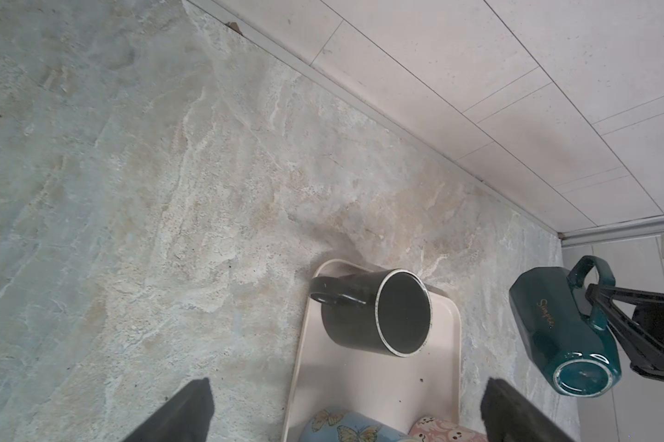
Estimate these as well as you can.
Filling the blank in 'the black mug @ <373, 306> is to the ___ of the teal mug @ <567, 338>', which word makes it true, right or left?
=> Left.
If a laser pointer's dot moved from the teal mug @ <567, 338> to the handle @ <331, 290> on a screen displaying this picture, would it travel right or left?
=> Left.
